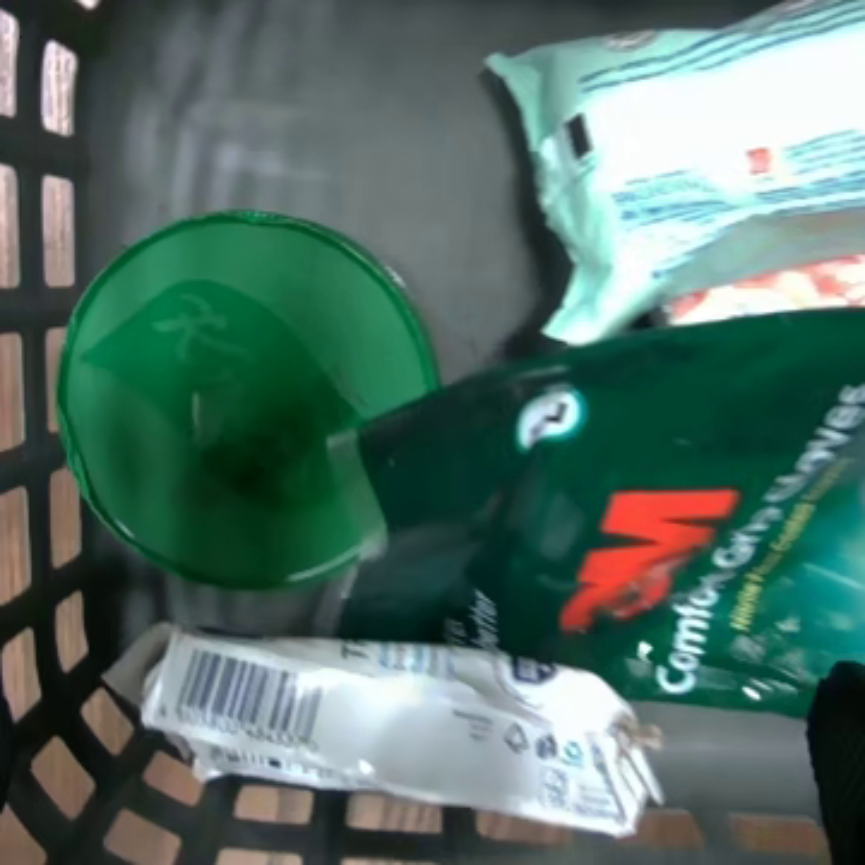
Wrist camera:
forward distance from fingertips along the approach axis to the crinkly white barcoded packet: 5 centimeters
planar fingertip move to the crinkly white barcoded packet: left by 0 centimeters and down by 6 centimeters
